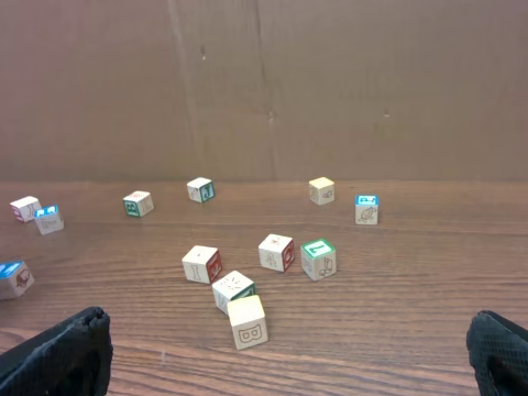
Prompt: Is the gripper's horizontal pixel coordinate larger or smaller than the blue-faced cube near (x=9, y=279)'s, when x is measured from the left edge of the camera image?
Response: Larger

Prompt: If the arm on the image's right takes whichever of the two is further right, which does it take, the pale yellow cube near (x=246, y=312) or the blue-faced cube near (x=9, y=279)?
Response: The pale yellow cube

